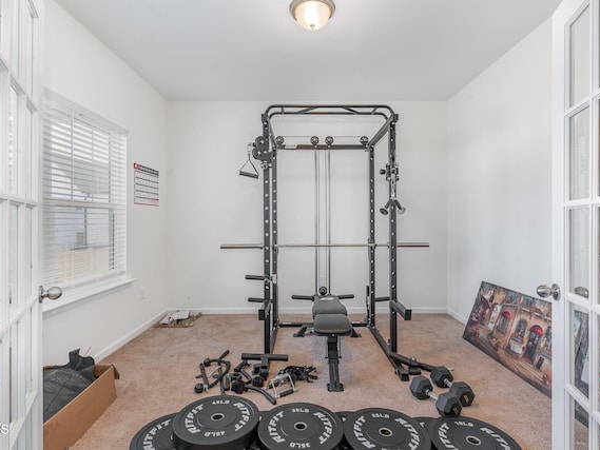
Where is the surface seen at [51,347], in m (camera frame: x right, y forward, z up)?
(-1.70, 2.14, -0.84)

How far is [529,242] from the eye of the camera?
2.39 meters

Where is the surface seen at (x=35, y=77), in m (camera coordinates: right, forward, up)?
(-0.98, 1.16, 0.55)

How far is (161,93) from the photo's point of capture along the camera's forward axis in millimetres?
3525

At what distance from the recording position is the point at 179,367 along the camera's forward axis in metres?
2.45

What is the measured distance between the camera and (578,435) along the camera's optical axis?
44.0 inches

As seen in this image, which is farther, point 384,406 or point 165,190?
point 165,190

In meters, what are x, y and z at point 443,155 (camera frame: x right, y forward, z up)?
(1.76, 3.62, 0.85)

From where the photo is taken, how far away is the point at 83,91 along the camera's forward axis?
2402mm

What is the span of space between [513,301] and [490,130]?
1605 millimetres

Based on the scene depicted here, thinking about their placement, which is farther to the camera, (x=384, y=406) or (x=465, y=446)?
(x=384, y=406)

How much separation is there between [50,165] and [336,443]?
253 cm

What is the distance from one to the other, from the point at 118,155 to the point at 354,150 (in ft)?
8.16

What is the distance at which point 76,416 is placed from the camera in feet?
5.41

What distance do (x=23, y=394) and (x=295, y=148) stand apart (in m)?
2.58

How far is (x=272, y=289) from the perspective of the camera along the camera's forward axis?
2.98 metres

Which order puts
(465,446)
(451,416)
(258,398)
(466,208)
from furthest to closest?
(466,208) > (258,398) > (451,416) > (465,446)

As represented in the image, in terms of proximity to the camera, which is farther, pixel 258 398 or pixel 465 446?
pixel 258 398

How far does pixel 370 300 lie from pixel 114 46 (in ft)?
10.6

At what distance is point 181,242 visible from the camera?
375 cm

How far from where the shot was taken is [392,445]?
1.39 meters

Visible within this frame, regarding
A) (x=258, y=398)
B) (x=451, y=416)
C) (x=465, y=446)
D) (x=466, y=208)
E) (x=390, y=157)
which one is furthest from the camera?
(x=466, y=208)

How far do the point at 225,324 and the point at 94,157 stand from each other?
206cm
